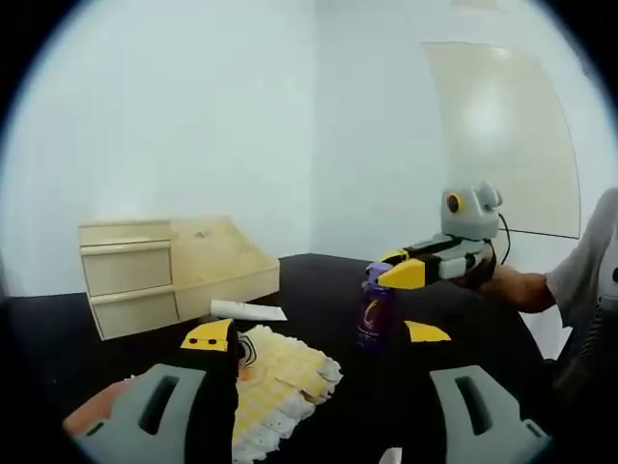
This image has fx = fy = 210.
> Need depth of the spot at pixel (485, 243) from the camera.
6.8 in
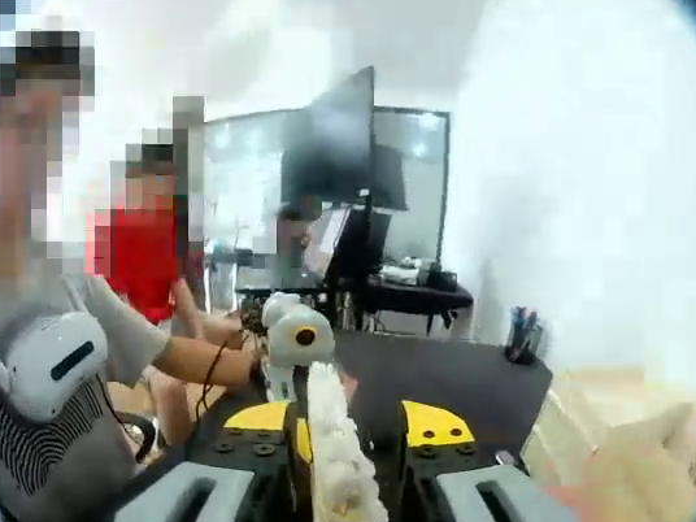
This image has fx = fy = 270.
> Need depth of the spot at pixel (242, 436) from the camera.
2.7 in
